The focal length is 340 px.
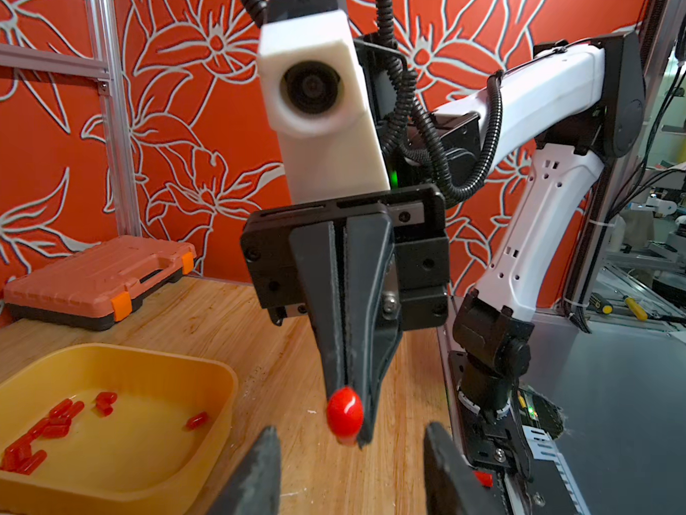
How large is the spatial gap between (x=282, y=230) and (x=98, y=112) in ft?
2.673

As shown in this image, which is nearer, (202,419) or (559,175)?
(559,175)

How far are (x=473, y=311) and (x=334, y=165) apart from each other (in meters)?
0.352

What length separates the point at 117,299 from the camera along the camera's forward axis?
585 mm

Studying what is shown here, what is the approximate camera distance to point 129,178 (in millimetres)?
808

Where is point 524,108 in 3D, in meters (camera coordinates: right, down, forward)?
(0.162, -0.124, 0.297)

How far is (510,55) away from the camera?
1.973 ft

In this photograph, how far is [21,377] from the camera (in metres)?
0.389

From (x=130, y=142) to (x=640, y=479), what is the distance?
3.423ft

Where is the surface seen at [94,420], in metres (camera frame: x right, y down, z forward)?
(-0.295, 0.181, 0.416)

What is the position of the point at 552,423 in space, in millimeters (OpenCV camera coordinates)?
(282, 208, 460)

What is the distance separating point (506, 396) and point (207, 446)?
0.362 meters

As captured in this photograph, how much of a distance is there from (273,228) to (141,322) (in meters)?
0.554

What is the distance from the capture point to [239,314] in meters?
0.650

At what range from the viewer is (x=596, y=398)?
1.674 ft

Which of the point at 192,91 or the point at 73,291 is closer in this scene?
the point at 73,291

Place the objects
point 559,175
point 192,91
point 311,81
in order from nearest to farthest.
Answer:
1. point 311,81
2. point 559,175
3. point 192,91

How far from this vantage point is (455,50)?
2.008 feet

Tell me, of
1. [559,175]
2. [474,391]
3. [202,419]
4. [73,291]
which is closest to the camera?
[559,175]

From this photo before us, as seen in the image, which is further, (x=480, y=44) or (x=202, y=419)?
(x=480, y=44)

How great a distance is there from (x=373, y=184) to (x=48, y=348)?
61.1 centimetres

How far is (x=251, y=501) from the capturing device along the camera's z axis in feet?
0.243

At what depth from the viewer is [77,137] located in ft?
2.297
